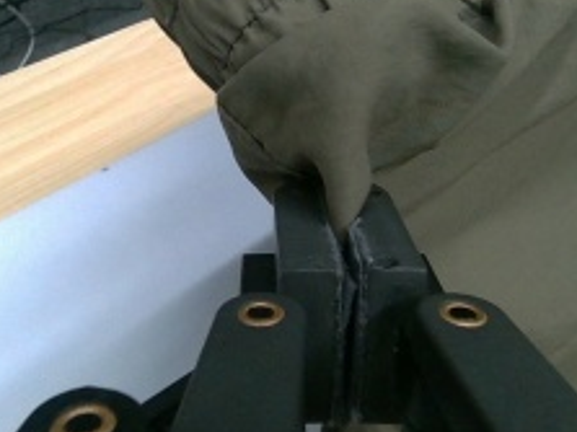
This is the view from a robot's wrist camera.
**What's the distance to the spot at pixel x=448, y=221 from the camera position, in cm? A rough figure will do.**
15 centimeters

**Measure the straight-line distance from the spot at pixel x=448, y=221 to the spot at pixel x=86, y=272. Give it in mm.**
125 millimeters

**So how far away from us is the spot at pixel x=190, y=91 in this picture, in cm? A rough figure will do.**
29 centimeters

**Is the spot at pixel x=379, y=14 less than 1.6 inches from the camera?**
No

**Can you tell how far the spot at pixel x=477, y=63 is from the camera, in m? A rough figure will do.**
0.12 meters

